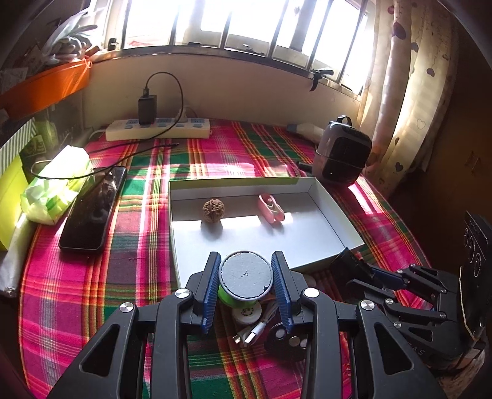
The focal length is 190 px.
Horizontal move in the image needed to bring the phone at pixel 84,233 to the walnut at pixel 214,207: right.
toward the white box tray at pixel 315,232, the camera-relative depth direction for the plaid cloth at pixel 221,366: farther
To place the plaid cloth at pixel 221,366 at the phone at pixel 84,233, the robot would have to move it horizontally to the left in the image.
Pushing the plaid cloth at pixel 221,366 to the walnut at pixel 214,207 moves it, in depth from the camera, farther
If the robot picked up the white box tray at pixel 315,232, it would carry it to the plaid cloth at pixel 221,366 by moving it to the left in the frame.
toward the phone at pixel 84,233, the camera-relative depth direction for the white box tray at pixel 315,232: closer
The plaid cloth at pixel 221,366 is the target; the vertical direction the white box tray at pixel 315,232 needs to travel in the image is down.
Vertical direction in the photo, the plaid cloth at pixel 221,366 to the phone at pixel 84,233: up.
